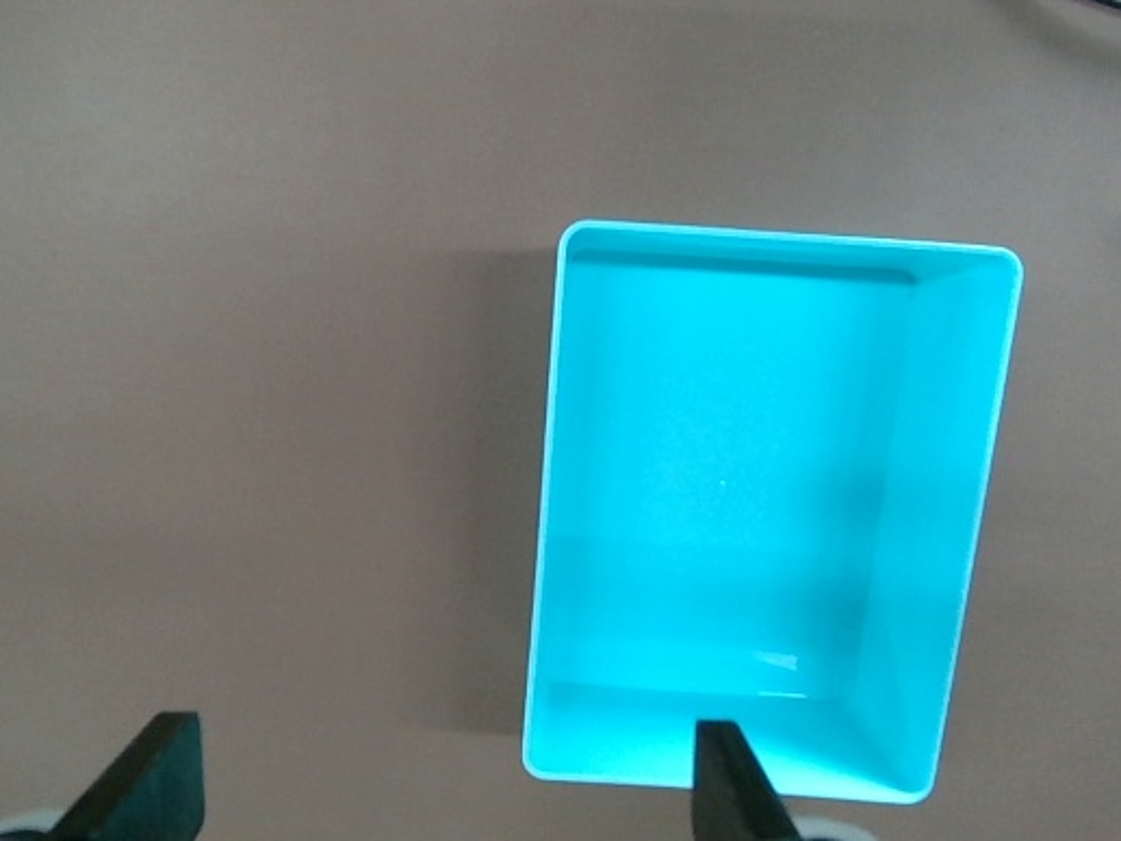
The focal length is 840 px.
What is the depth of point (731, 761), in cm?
12.9
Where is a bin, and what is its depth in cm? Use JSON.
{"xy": [744, 493], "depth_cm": 55.9}
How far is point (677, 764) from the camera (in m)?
0.506
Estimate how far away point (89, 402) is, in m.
0.558
